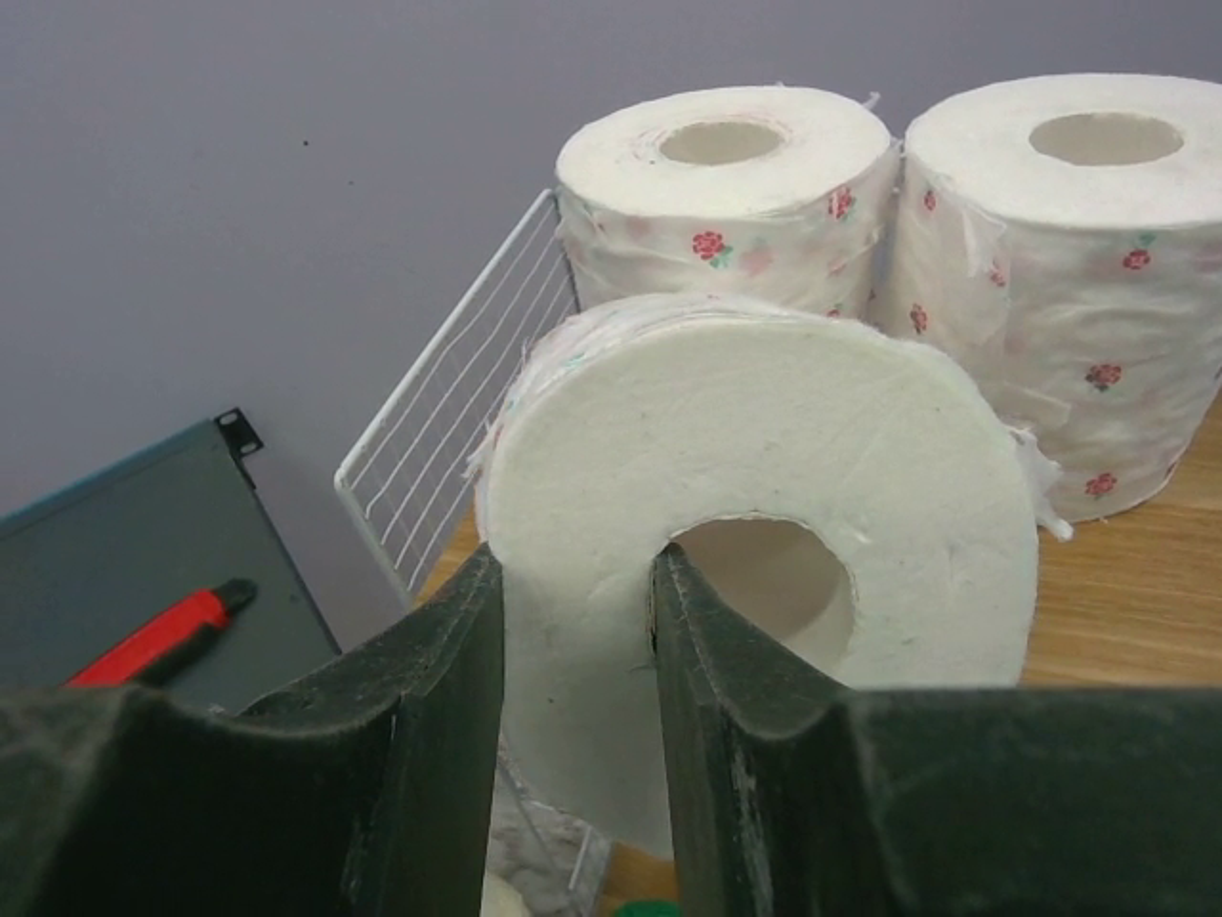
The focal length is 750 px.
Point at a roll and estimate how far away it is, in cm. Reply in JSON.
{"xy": [749, 190], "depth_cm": 22.4}
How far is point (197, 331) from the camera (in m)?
0.496
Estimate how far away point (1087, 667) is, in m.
0.222
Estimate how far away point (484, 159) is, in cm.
43.1
